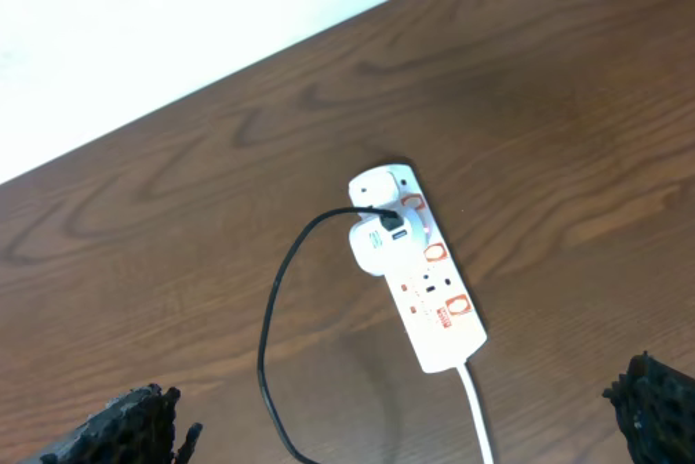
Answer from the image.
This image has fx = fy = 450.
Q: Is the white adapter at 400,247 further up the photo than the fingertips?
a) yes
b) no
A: a)
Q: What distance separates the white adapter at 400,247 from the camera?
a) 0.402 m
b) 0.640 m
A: a)
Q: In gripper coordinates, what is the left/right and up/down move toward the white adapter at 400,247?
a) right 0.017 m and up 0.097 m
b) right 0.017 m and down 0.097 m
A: b)
